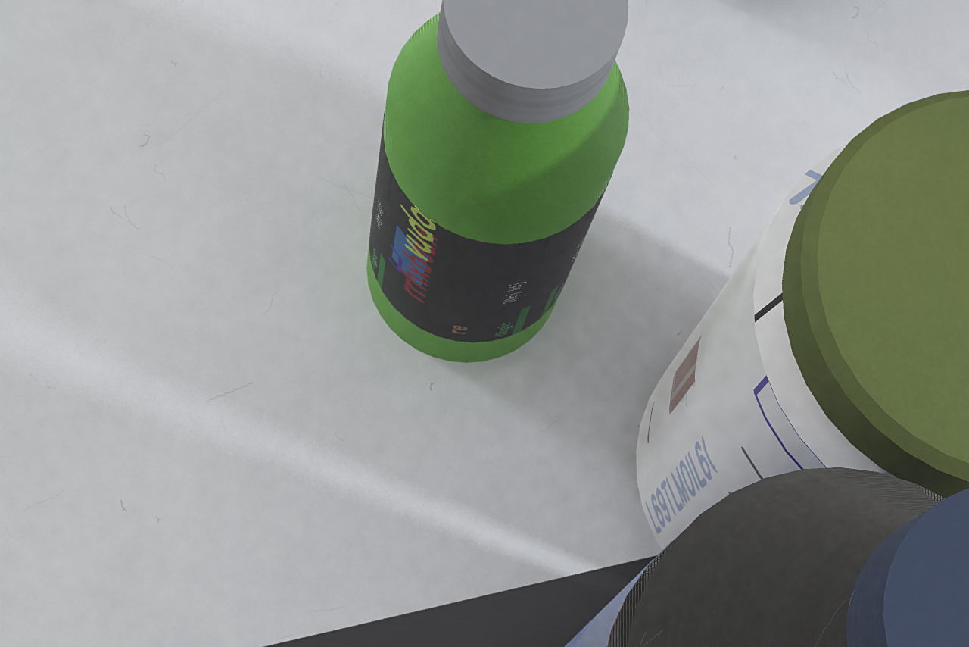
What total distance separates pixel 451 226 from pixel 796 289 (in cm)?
7.4

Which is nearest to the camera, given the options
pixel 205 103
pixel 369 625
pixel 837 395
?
pixel 837 395

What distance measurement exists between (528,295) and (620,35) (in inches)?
3.33

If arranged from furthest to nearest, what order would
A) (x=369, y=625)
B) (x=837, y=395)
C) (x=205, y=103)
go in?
(x=205, y=103) → (x=369, y=625) → (x=837, y=395)

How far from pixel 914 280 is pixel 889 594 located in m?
0.096

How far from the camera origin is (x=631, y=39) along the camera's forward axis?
0.427 meters

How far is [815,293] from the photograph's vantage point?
0.887 ft

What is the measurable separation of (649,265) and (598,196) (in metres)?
0.083

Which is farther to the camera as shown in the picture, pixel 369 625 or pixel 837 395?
pixel 369 625

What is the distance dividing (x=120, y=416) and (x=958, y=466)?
7.54 inches

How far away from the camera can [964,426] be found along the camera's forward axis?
266 millimetres

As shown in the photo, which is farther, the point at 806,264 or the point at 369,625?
the point at 369,625

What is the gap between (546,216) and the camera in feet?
1.040

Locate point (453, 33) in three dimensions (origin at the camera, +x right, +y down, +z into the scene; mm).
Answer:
(-5, -46, 283)

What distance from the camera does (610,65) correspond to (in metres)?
0.290

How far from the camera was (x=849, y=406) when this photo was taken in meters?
0.269

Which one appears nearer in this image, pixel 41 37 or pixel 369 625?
pixel 369 625

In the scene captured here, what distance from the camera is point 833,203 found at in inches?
10.83

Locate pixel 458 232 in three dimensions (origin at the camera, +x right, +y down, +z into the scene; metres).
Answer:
(-0.005, -0.017, 0.326)

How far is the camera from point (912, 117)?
281 mm

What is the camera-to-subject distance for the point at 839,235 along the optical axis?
27.3cm

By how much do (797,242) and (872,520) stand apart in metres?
0.068

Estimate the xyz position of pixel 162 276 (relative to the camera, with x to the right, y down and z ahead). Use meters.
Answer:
(-0.071, -0.010, 0.396)
